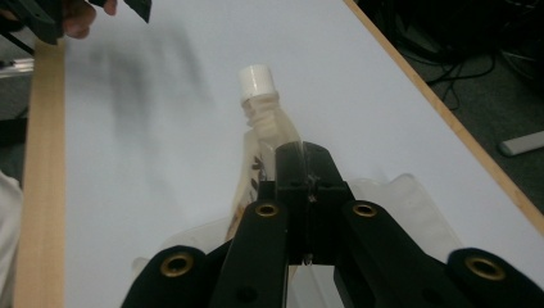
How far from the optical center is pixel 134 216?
0.969ft

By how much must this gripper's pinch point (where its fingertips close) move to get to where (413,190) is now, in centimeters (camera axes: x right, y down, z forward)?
(11.7, 2.6, 13.3)

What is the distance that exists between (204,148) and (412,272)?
31.6cm

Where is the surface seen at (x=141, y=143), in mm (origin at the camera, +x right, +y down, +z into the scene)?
(-160, -13, 344)

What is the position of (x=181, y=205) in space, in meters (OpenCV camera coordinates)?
(-0.099, 0.058, 0.306)

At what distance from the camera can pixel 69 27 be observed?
1.009 ft

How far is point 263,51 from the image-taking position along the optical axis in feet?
1.49

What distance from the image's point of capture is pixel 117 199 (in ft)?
0.99

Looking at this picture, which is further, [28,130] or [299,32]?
[299,32]

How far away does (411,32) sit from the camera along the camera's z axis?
1.54 metres

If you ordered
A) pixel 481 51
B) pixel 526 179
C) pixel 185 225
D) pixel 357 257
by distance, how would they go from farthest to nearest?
pixel 481 51 > pixel 526 179 > pixel 185 225 > pixel 357 257

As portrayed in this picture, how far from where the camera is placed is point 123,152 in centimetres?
33.5

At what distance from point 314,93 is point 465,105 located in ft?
4.31

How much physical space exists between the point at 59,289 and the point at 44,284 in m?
0.02

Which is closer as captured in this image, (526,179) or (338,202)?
(338,202)

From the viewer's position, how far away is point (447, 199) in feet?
1.12

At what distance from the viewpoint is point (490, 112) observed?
1362 millimetres

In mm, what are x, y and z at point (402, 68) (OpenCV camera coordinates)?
(223, -145, 475)

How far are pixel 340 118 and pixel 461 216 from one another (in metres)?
0.19

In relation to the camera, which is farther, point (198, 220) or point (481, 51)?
point (481, 51)

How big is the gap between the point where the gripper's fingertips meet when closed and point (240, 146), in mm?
247

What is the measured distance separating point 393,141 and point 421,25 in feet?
4.78

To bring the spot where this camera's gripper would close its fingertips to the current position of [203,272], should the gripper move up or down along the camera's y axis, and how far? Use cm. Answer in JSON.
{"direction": "down", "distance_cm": 1.8}

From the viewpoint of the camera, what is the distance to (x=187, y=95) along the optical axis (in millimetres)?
391

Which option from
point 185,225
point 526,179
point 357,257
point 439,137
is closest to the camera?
point 357,257

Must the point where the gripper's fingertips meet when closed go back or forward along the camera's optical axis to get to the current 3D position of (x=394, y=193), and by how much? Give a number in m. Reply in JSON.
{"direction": "forward", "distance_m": 0.152}

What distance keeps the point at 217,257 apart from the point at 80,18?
1.188ft
